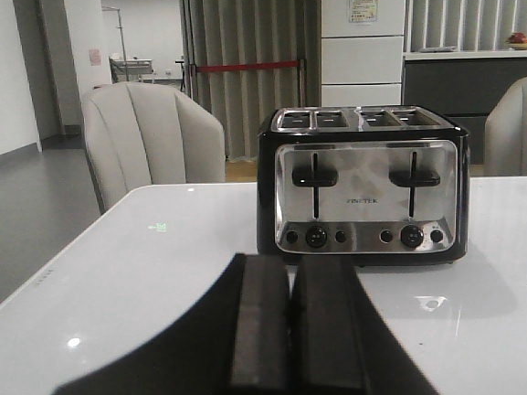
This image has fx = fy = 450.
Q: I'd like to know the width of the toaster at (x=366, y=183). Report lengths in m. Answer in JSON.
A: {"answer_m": 0.250}
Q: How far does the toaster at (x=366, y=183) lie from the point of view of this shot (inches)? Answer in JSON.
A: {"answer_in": 21.1}
